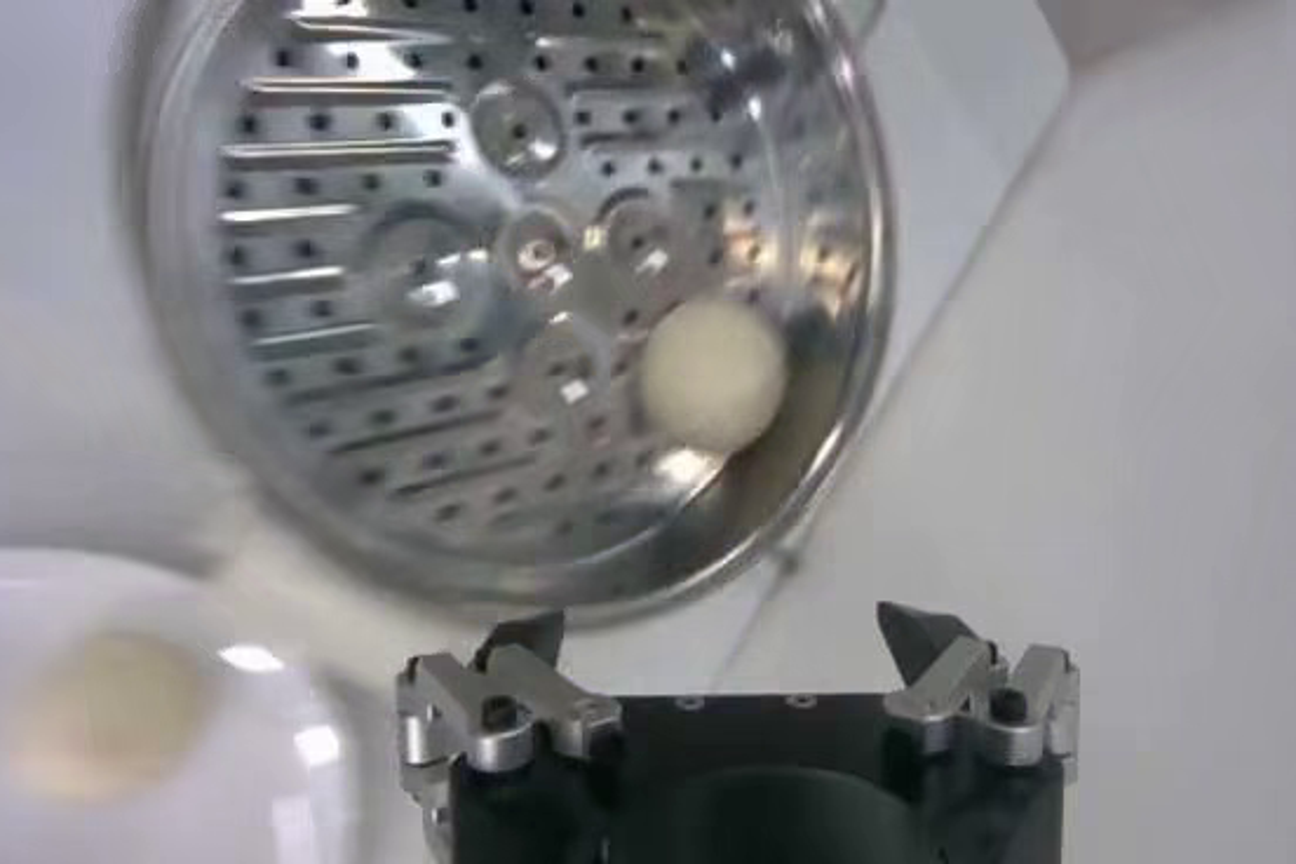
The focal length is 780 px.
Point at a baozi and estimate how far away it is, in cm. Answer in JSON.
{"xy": [710, 379], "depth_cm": 36.9}
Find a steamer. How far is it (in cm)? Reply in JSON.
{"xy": [289, 144], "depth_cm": 29.0}
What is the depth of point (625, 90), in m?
0.358
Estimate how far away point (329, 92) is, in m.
0.295
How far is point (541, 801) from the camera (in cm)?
13.7
